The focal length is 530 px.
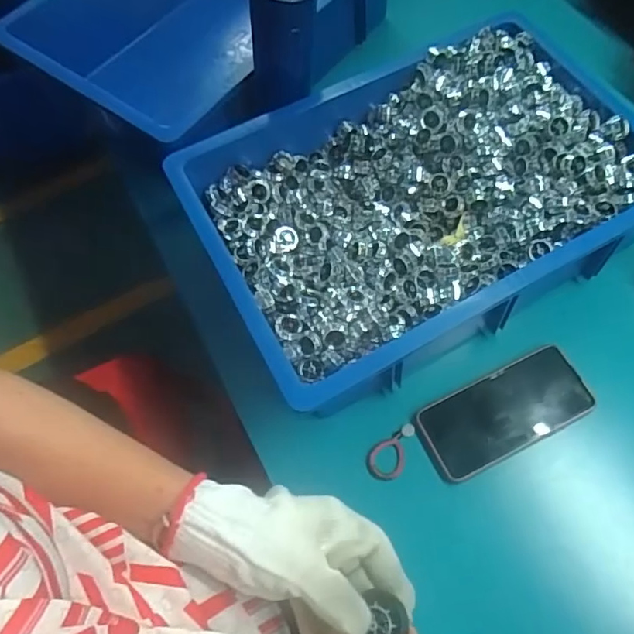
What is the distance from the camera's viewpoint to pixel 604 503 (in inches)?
19.14

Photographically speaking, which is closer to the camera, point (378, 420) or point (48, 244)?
point (378, 420)

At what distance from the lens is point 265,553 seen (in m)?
0.311

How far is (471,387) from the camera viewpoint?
531 millimetres

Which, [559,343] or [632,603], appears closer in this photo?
[632,603]

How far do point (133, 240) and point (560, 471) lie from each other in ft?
5.665

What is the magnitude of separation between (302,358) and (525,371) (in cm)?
23.4

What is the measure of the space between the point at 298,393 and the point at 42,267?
1874mm

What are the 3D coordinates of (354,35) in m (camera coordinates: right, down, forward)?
(0.058, -0.421, 0.804)

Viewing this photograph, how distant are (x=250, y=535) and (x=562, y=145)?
1.667 feet

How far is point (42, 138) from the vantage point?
1749 millimetres

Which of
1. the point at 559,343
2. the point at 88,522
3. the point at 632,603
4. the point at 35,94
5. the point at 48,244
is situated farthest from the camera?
the point at 48,244

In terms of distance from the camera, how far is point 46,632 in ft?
0.647

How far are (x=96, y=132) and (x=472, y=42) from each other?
1355mm

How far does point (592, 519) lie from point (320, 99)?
524 mm

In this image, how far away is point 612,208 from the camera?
50.7 cm

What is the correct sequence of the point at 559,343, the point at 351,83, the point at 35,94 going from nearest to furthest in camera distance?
the point at 559,343 < the point at 351,83 < the point at 35,94

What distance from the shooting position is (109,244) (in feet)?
6.451

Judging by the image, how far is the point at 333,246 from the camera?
20.90 inches

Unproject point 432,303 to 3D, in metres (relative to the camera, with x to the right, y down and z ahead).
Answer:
(0.113, -0.012, 0.509)

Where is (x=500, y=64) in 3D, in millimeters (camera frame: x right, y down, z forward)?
(218, -298, 616)

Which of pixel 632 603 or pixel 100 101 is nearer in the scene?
pixel 632 603

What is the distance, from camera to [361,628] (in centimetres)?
31.3
